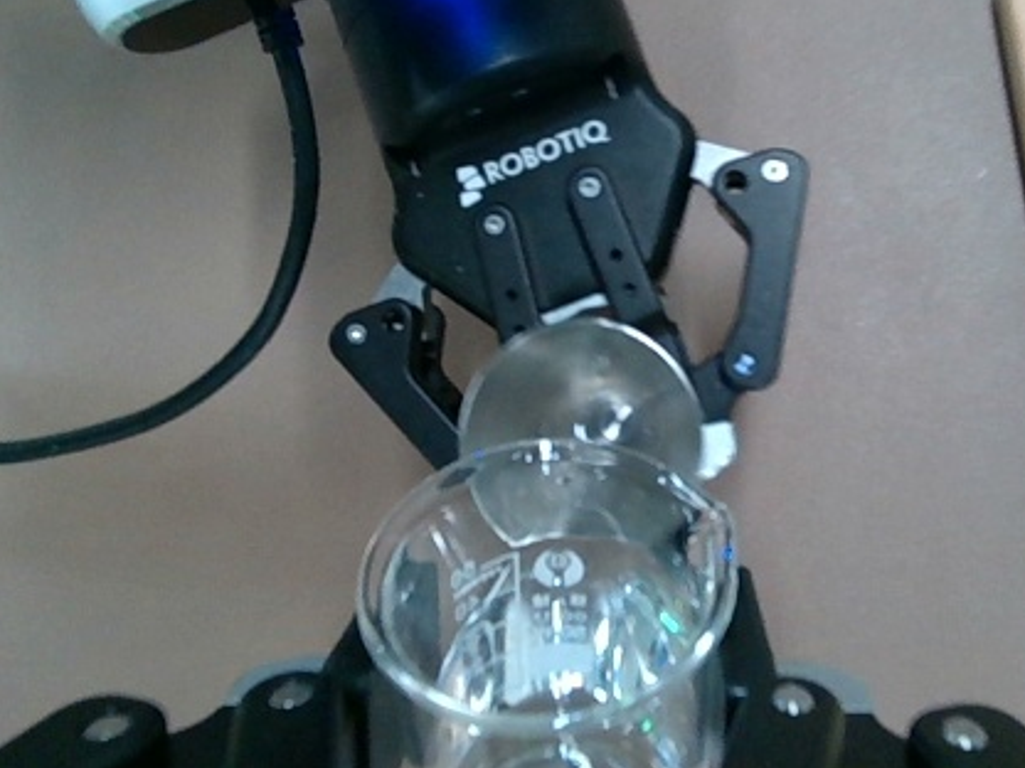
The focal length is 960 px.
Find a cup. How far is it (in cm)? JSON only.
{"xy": [548, 587], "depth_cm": 14.3}
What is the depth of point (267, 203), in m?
0.369
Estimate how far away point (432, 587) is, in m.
0.141
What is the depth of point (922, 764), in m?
0.105
